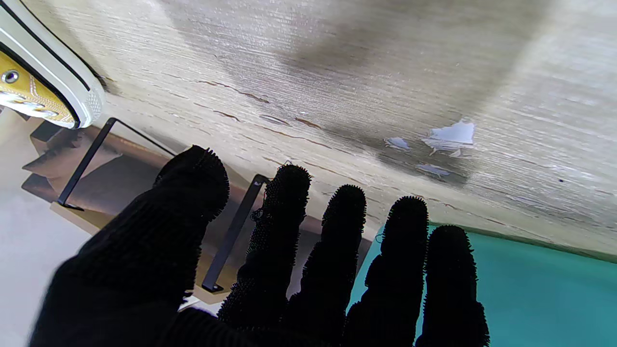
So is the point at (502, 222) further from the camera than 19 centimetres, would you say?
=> Nope
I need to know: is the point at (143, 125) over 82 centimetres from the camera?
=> Nope
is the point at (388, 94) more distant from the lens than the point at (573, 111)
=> Yep
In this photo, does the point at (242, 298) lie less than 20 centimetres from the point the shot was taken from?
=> Yep
